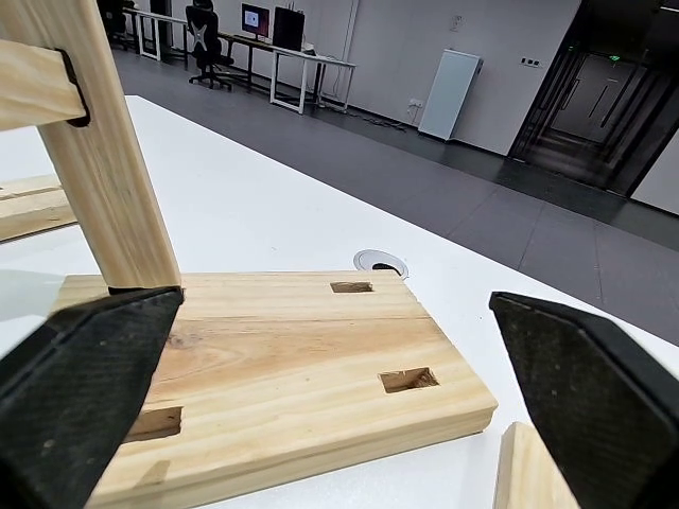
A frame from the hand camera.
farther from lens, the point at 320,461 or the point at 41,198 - the point at 41,198
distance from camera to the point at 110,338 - 7 centimetres
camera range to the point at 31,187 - 28 centimetres
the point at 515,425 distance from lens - 18 centimetres
